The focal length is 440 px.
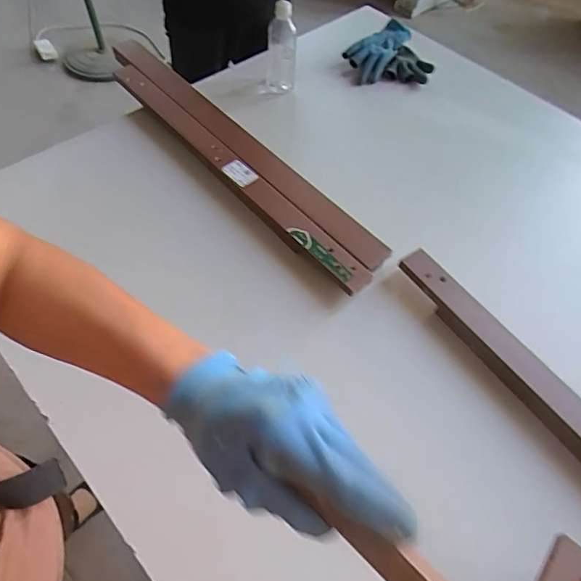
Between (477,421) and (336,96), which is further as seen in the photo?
(336,96)

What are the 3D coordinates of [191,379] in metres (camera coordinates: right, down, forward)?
(-0.067, 0.060, 0.297)

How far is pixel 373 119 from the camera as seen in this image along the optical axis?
1.087 meters

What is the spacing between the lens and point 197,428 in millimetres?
279

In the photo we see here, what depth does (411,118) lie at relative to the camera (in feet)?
3.550

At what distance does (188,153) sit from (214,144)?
0.220 feet

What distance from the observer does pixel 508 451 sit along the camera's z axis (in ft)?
1.995

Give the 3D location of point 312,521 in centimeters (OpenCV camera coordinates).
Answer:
(1.3, 13.6, 25.8)

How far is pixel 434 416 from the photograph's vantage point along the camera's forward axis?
63.5 cm

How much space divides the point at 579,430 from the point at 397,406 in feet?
0.802

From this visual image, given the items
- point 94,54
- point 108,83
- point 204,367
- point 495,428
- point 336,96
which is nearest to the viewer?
point 204,367

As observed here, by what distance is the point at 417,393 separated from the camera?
64.7 centimetres

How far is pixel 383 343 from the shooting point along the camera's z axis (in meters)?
0.672

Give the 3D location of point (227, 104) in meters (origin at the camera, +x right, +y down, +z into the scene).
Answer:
(-0.146, -0.429, 1.018)

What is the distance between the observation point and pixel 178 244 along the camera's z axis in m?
0.934

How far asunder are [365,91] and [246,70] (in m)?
0.294

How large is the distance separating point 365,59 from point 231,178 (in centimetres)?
52.1

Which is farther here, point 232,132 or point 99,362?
point 232,132

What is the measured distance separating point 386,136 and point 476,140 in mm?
218

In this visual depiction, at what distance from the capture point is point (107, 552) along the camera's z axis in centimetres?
112.9

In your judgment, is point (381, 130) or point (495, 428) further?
point (381, 130)

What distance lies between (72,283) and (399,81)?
100.4cm

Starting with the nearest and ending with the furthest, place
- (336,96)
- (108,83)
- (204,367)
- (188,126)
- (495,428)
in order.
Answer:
1. (204,367)
2. (495,428)
3. (188,126)
4. (336,96)
5. (108,83)
